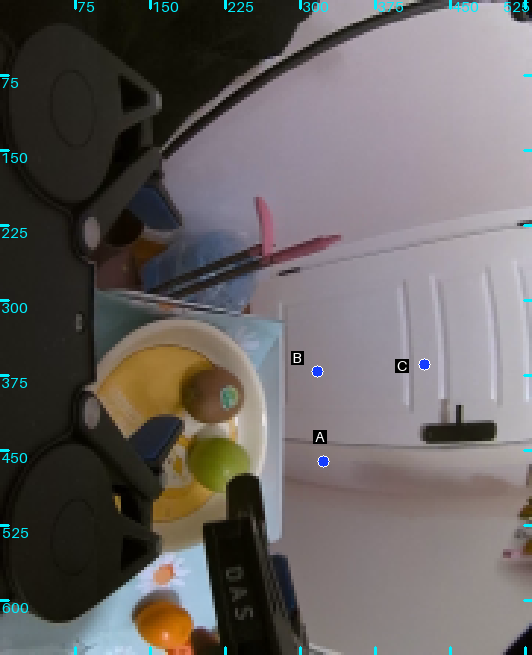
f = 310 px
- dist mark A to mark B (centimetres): 39.5
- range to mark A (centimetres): 117.8
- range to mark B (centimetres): 125.9
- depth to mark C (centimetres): 96.9
